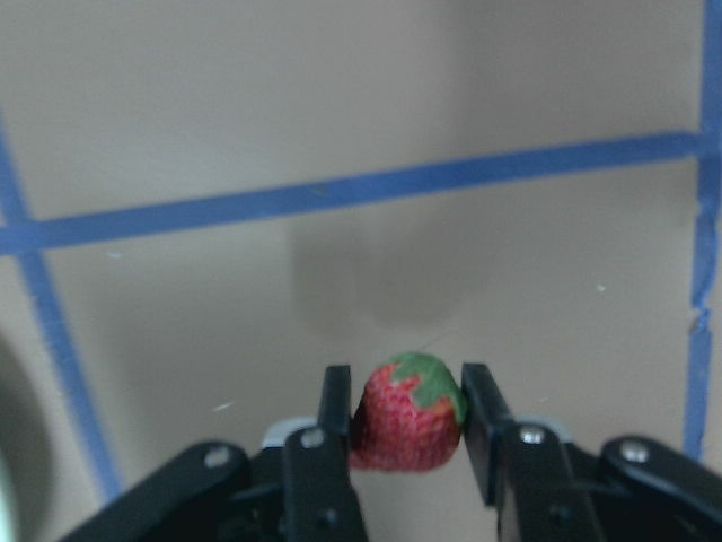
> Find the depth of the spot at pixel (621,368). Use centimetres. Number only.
19.3
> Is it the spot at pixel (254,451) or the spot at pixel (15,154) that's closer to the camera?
spot at pixel (15,154)
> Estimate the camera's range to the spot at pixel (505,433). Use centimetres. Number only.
11.5
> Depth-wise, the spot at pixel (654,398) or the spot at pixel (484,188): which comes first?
spot at pixel (484,188)
